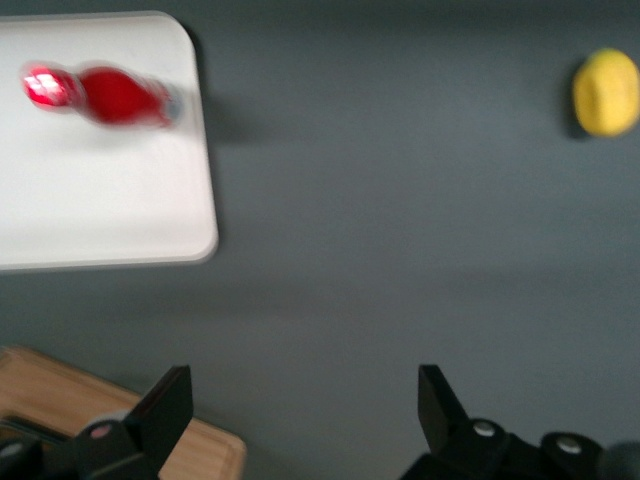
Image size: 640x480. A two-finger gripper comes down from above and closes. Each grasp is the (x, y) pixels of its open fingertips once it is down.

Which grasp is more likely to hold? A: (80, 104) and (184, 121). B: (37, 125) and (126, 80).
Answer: B

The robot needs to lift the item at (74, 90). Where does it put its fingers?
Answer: [[88, 58], [88, 129]]

